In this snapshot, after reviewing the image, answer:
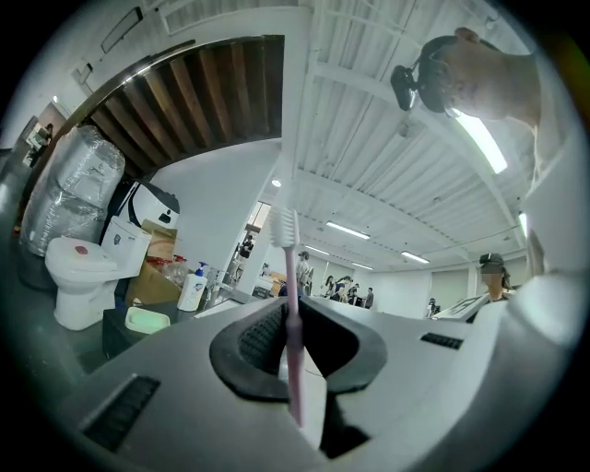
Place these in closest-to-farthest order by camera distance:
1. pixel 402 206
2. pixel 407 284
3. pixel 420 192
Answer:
1. pixel 420 192
2. pixel 402 206
3. pixel 407 284

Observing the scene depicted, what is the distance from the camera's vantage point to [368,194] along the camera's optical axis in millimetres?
2421

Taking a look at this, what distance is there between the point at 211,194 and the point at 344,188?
7.055 feet

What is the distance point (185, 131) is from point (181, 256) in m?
1.53

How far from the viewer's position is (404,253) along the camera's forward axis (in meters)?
3.43

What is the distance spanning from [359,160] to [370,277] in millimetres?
5930

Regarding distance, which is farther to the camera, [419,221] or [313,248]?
[313,248]

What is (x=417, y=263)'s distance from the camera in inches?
154.72

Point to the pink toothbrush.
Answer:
[290,296]

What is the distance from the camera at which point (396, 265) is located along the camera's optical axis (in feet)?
15.79

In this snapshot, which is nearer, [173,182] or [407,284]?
[173,182]

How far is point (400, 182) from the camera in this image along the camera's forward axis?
6.077 ft

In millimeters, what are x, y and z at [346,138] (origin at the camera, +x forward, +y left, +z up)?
(1588, -703, 1276)

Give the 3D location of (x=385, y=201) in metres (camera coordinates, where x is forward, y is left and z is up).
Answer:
(2.382, -1.790, 0.629)

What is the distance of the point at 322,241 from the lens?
197.06 inches

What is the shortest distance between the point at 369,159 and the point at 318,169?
863mm

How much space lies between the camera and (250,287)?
84.58 inches

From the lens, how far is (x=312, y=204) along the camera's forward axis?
345.5 cm
